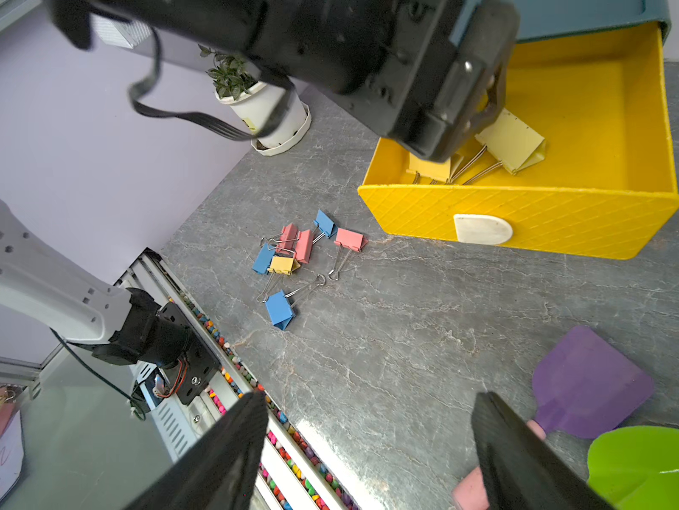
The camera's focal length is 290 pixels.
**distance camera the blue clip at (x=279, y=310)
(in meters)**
The camera is 0.445m from the blue clip at (x=279, y=310).

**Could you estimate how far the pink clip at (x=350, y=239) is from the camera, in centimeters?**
Maybe 45.2cm.

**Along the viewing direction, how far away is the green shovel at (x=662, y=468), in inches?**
Somewhere near 8.4in.

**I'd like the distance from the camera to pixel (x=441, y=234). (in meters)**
It's about 0.232m away.

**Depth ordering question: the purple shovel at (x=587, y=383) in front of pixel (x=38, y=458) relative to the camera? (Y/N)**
Y

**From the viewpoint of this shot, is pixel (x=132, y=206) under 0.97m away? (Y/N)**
Y

